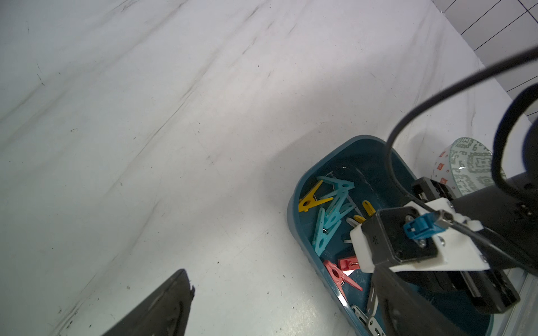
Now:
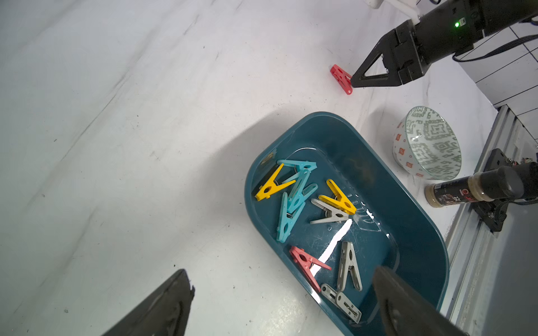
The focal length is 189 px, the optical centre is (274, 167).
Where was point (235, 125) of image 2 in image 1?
[280, 139]
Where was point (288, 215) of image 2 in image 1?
[324, 231]
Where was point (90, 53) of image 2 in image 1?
[167, 66]
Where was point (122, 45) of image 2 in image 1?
[192, 61]
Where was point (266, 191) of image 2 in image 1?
[305, 204]
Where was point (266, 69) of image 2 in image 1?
[311, 89]
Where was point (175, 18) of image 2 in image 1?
[236, 39]
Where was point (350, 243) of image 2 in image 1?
hidden
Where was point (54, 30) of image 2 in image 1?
[142, 47]
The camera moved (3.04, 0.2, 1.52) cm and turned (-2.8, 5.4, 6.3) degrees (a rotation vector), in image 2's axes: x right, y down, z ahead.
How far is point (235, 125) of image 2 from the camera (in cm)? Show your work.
Match in image 1: (280, 139)
Lens distortion: small
With the camera's turn undone = (280, 139) rotated by (2.8, -5.4, -6.3) degrees = (259, 130)
Parallax in x = 259 − 235 = 24 px
Pixels from centre = 259 − 274 = -15 px
Depth = (focal length × move right − pixels from centre × move ahead) / parallax = (189 × 3.04 − (-15) × 1.52) / 24 = (574.56 − (-22.8)) / 24 = 597.36 / 24 = 24.9 cm
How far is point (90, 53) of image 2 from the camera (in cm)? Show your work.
Match in image 1: (167, 66)
Lens distortion: small, but non-square pixels can throw off triangulation
Estimated depth ≈ 21.6 cm
